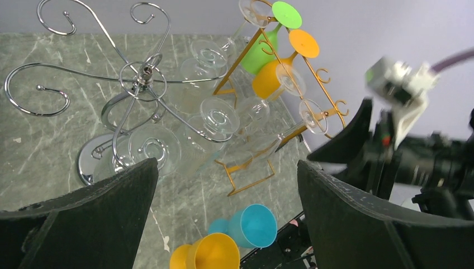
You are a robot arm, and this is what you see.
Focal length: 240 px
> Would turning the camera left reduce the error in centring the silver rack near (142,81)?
Yes.
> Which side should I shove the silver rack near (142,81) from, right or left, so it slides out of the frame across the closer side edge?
Right.
